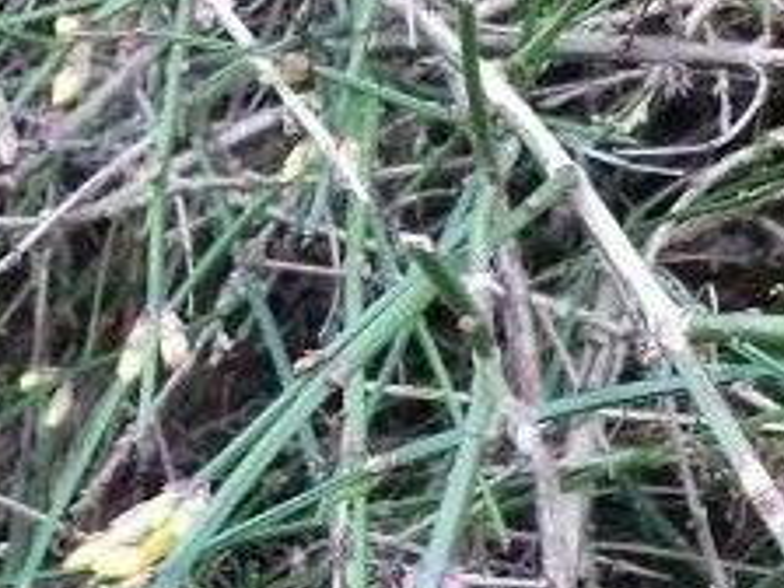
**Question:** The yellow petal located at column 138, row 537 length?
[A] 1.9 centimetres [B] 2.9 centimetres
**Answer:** [A] 1.9 centimetres

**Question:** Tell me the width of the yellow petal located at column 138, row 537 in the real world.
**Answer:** 0.8 centimetres

